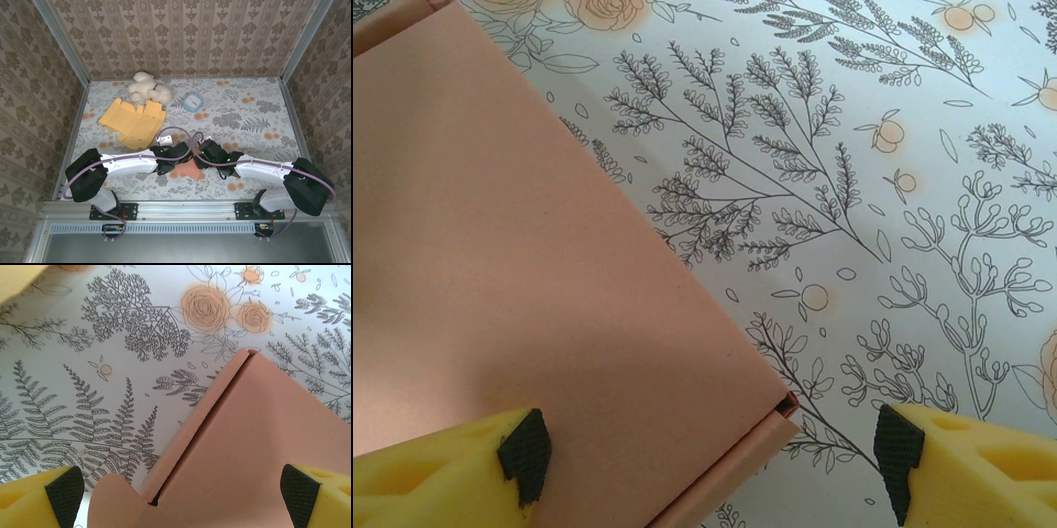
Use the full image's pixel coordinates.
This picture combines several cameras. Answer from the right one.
Question: Let me know the depth of the flat pink panel at (518, 275). (in centimetres) Tell me briefly.
Answer: Maybe 10.3 cm.

Question: Compute the depth of point (809, 287) in camera coordinates. (in centimetres) Tell me briefly.
Answer: Around 14.5 cm.

Question: How far apart, point to point, are the flat pink panel at (518, 275) and point (760, 378)? (in centimetres) Tell me briefly.
Answer: Approximately 6.2 cm.

Question: How far away from the viewer does point (616, 414) sit? (in centimetres) Tell me briefly.
Answer: Around 9.8 cm.

Question: Estimate the real-world distance between point (363, 193) and point (809, 287). (in centimetres) Tell me briefly.
Answer: ~12.9 cm

Question: Find the distance between point (363, 193) and the camera. (in centimetres) Tell me briefly.
Answer: Maybe 10.6 cm.

Question: How far does the camera sit from point (481, 148)? (in centimetres) Tell me briefly.
Answer: About 10.9 cm from the camera.

Question: Which is farther out, point (1004, 70) or point (662, 449)? Tell me briefly.
Answer: It's point (1004, 70).

